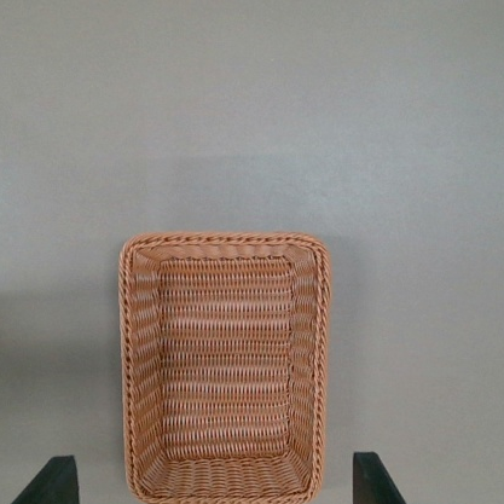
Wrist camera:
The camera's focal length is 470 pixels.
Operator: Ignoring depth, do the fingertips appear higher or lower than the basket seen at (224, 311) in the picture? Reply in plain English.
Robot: The fingertips are lower in the picture.
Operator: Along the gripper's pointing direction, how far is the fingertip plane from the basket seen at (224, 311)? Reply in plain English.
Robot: Along the gripper's pointing direction, the basket seen at (224, 311) lies ahead of the fingertips by 44.0 cm.
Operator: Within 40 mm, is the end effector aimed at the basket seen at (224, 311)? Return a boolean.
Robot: true
